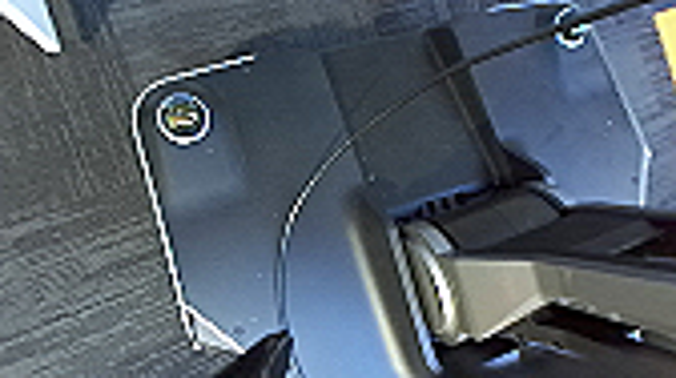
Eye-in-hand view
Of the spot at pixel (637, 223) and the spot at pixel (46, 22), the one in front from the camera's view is the spot at pixel (637, 223).
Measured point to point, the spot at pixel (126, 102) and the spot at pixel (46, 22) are 149 mm apart.
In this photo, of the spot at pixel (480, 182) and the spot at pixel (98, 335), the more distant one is the spot at pixel (98, 335).
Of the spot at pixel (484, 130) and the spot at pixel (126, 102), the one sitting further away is the spot at pixel (126, 102).
